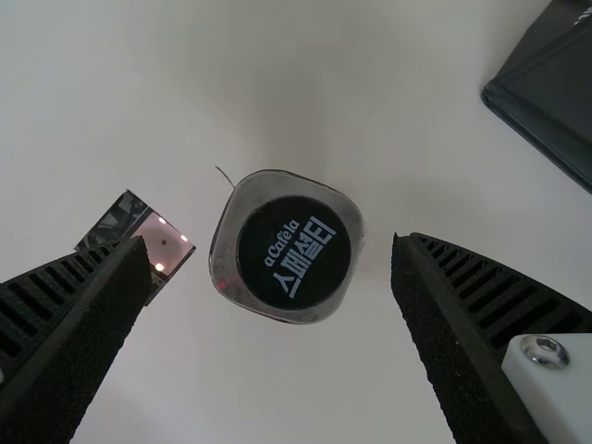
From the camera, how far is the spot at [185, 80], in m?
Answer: 0.281
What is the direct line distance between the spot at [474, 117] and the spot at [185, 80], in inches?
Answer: 9.3
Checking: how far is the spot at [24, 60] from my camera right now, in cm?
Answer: 27.3
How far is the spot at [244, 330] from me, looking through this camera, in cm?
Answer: 27.9
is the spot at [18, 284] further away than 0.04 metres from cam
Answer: yes
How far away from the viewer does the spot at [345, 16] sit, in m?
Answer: 0.292
